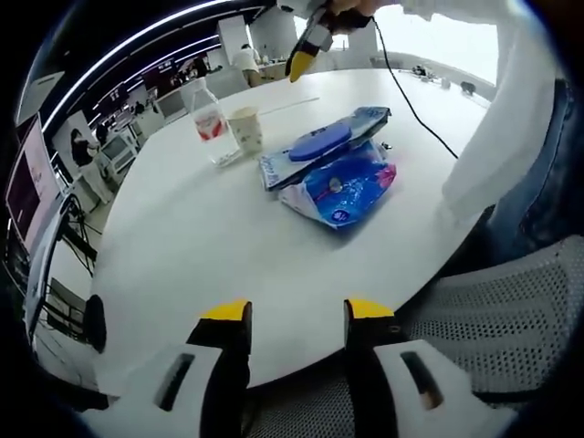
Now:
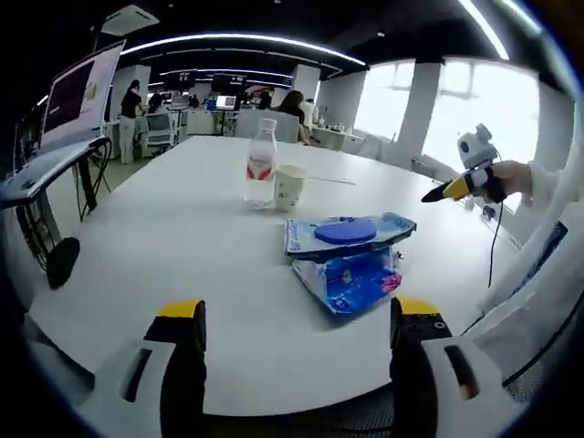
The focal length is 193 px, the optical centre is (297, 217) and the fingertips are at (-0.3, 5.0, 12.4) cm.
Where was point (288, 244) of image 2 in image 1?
[265, 180]
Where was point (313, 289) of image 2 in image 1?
[306, 212]
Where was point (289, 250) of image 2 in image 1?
[269, 185]
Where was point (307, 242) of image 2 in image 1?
[284, 170]
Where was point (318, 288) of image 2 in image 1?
[309, 209]
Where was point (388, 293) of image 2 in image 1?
[387, 188]
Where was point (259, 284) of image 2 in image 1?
[254, 231]
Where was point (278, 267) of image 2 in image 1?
[268, 206]
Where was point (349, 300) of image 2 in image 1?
[348, 209]
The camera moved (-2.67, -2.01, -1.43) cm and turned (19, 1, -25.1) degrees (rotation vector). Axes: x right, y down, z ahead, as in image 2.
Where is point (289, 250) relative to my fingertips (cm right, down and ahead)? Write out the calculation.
In image 1: (269, 185)
Lens distortion: small
Without the rotation = (269, 185) rotated by (-19, -1, 25.1) degrees = (268, 238)
Parallax in x = 268 − 289 = -21 px
Pixels from centre = 268 − 297 = -29 px
Depth = (focal length × move right − pixels from centre × move ahead) / parallax = (193 × (-2.67) − (-29) × (-1.43)) / (-21) = (-515.31 − 41.47) / (-21) = -556.78 / (-21) = 26.5 cm
Right of the camera = (x − centre x) × depth / focal length = (289 − 297) × 26.5 / 193 = -1.1 cm
Down from the camera = (y − centre y) × depth / focal length = (250 − 217) × 26.5 / 193 = 4.5 cm
Offset = (right, down, depth) − fingertips = (-1.1, 4.5, 26.5) − (-0.3, 5.0, 12.4) = (-0.8, -0.5, 14.1) cm
Between the fingers? no
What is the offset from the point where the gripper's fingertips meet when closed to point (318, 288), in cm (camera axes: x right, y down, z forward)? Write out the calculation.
In image 1: (309, 209)
Lens distortion: small
Without the rotation = (309, 209) rotated by (-19, -1, 25.1) degrees = (294, 278)
Parallax in x = 294 − 318 = -24 px
Pixels from centre = 294 − 297 = -3 px
Depth = (focal length × move right − pixels from centre × move ahead) / parallax = (193 × (-2.67) − (-3) × (-1.43)) / (-24) = (-515.31 − 4.29) / (-24) = -519.6 / (-24) = 21.7 cm
Right of the camera ≈ 2.4 cm
Down from the camera ≈ 8.4 cm
Offset = (right, down, depth) − fingertips = (2.4, 8.4, 21.7) − (-0.3, 5.0, 12.4) = (2.7, 3.4, 9.3) cm
Between the fingers? no
